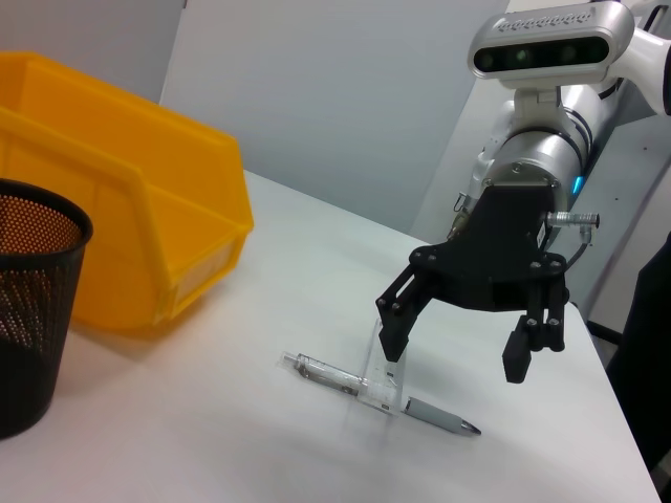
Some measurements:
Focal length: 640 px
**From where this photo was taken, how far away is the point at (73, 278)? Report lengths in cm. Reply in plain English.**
Looks like 30.8 centimetres.

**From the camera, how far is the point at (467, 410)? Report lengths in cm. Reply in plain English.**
About 48.7 centimetres.

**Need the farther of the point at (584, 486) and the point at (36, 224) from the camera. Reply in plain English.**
The point at (584, 486) is more distant.

